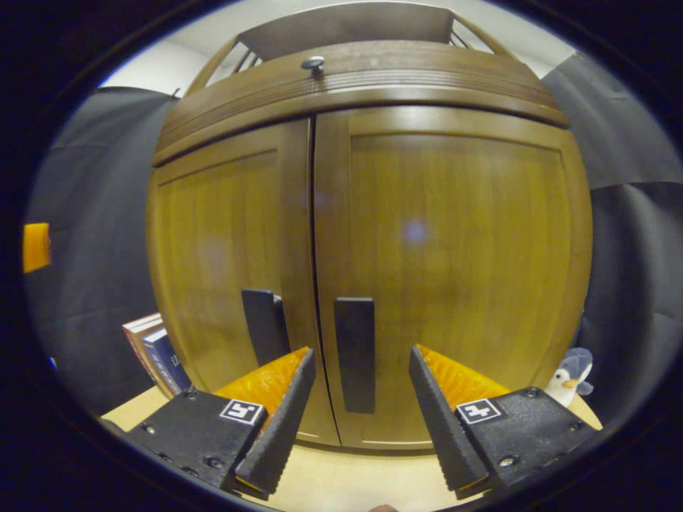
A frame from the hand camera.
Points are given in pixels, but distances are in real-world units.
- point (283, 284) to point (194, 267) dist: 0.13 m.
- point (314, 316) distance from point (204, 227): 0.17 m.
- lens-to-point (403, 289) distance: 0.19 m.
- point (194, 267) depth from viewpoint: 0.24 m.
- lens-to-point (228, 280) distance: 0.23 m.
- Euclidean distance point (215, 263) to point (403, 289): 0.20 m.
- viewer distance to point (215, 263): 0.23 m.
